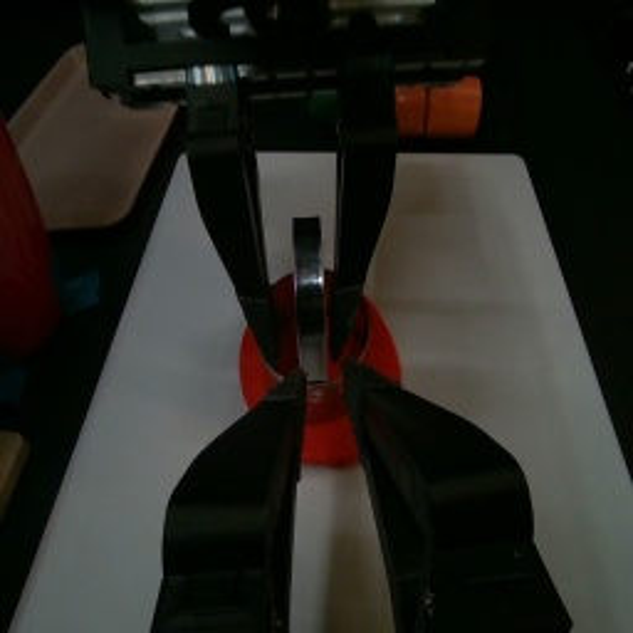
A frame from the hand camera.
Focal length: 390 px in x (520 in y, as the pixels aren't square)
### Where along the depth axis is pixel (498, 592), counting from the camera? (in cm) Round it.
Approximately 7 centimetres.

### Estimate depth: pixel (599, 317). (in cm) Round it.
Approximately 23 centimetres.

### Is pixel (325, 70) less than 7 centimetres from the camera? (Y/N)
N.

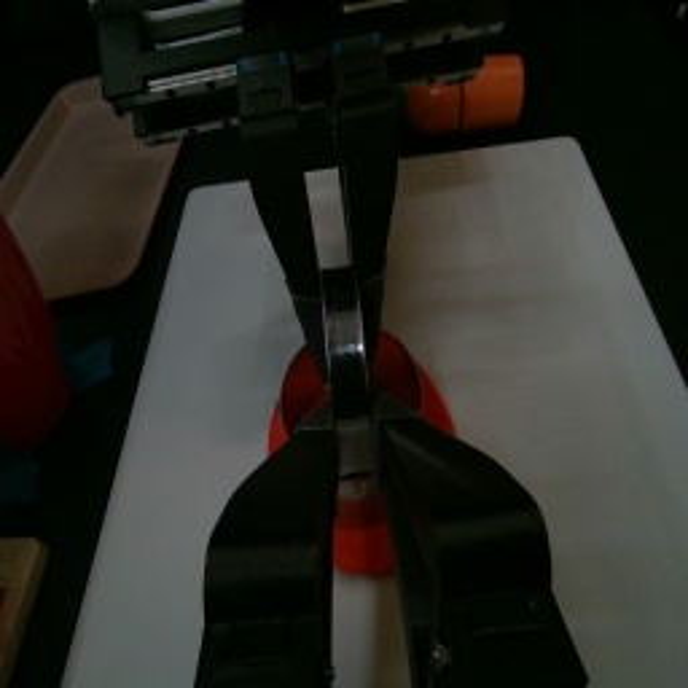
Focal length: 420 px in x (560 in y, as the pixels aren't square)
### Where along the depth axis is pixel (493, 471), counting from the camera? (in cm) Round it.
Approximately 9 centimetres.

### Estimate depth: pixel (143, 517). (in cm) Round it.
Approximately 19 centimetres.

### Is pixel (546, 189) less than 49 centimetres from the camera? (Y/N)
Y.

